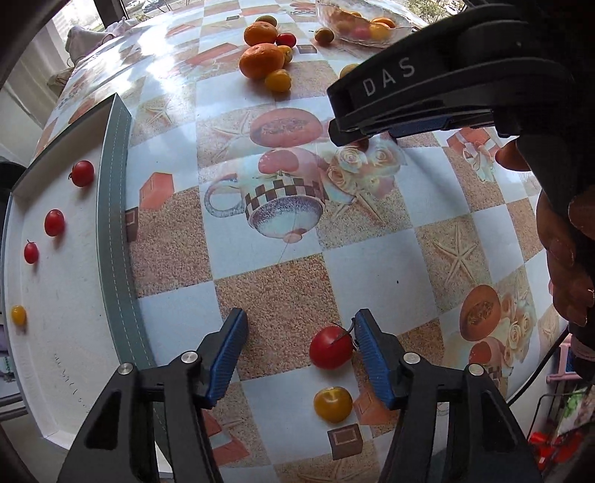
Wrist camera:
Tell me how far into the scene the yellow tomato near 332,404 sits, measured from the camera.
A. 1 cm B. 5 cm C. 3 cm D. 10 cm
D

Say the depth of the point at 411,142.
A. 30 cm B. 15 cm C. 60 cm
B

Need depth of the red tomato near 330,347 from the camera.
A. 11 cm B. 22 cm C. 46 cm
A

